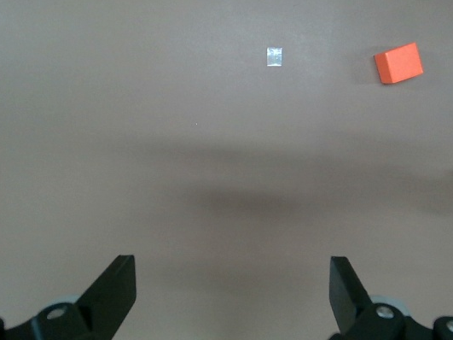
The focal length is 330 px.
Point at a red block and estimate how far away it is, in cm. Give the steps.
Location: (398, 64)
Edge pixels: (394, 49), (404, 79)
Size in the image = √((404 − 394)² + (79 − 49)²) = 32 px
True size ≈ 4.8 cm
Distance = focal length × true size ÷ size in the image = 330 × 4.8 ÷ 32 = 49.5 cm
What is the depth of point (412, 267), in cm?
60.3
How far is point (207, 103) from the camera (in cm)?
55.8
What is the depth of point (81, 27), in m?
0.540
